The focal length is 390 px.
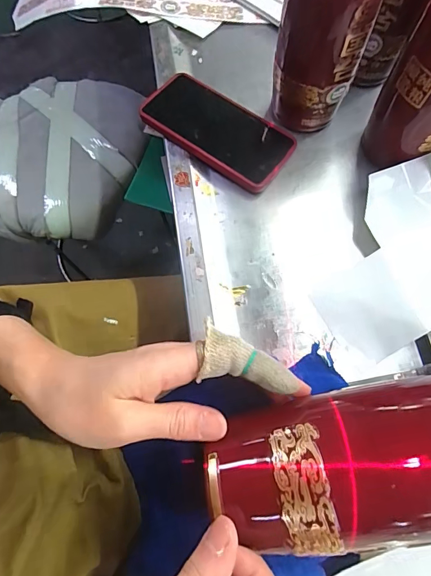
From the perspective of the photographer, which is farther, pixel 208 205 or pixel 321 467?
pixel 208 205

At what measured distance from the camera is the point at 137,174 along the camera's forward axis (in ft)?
2.364

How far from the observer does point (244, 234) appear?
0.394m

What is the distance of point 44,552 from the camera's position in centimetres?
39.0

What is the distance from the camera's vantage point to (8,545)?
0.346m

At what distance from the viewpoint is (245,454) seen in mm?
245

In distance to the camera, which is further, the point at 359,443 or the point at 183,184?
the point at 183,184

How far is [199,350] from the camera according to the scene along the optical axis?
0.247 m

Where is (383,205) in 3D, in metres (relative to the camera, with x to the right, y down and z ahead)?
(0.165, -0.082, 0.377)

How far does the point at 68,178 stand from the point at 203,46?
1.226 ft

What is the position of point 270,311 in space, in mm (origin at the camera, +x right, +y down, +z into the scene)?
(52, 20, 368)

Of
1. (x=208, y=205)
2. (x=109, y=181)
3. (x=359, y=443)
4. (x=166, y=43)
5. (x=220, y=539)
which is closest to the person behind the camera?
(x=220, y=539)

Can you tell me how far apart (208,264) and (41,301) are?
8.38 inches

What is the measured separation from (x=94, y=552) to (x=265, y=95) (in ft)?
1.713

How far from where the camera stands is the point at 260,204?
404mm

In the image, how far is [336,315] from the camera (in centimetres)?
36.3

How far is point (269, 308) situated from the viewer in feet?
1.207

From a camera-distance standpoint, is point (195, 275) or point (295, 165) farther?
point (295, 165)

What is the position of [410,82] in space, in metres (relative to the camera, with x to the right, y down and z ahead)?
(0.167, -0.176, 0.320)

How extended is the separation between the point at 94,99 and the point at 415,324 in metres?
0.748

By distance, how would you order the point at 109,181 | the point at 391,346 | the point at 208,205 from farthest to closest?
the point at 109,181 → the point at 208,205 → the point at 391,346

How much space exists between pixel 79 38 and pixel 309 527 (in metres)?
1.578

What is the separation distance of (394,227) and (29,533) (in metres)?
0.429
